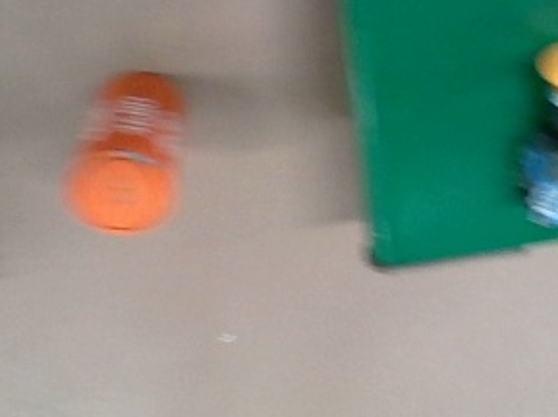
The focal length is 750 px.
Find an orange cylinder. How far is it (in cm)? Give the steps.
Position in the image: (124, 170)
Edges: (80, 147), (176, 157)
Span in pixels = sqrt((176 - 80)^2 + (157 - 147)^2) = 97 px
Actual span ≈ 4.2 cm
Distance = focal length * actual span / span in pixels = 750 * 4.2 / 97 = 32.5 cm
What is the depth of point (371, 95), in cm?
32.6
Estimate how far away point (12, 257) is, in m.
0.44
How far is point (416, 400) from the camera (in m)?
0.54
